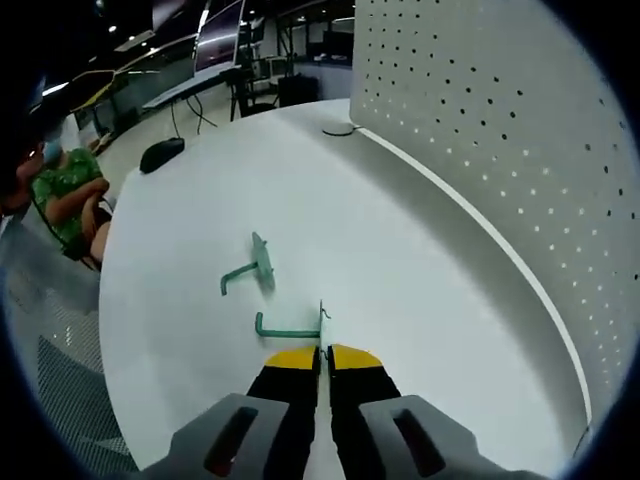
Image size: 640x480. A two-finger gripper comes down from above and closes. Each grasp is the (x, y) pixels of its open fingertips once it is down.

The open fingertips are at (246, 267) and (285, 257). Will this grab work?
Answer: Yes

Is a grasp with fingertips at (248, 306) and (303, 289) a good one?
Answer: No

